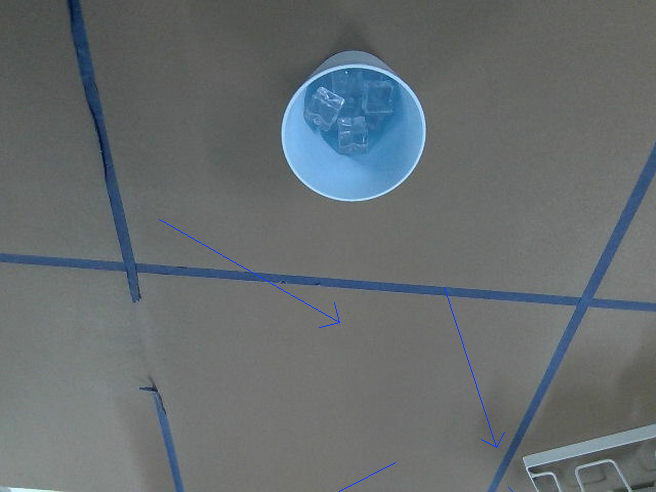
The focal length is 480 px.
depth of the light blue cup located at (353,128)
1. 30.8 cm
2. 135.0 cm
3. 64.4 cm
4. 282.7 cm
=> 1.
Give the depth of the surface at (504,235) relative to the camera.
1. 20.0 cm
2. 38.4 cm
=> 2.
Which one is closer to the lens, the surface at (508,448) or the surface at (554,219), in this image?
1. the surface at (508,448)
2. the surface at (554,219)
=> 2.
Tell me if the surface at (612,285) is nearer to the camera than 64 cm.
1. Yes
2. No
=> 1.
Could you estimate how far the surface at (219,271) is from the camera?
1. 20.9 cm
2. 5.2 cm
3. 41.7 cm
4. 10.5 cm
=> 3.
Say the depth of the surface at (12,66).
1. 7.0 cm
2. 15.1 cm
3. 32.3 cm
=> 3.
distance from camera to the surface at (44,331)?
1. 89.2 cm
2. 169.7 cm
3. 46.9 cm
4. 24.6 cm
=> 3.
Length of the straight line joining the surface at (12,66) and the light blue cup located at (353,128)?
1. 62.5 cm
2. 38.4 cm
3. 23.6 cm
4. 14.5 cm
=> 3.
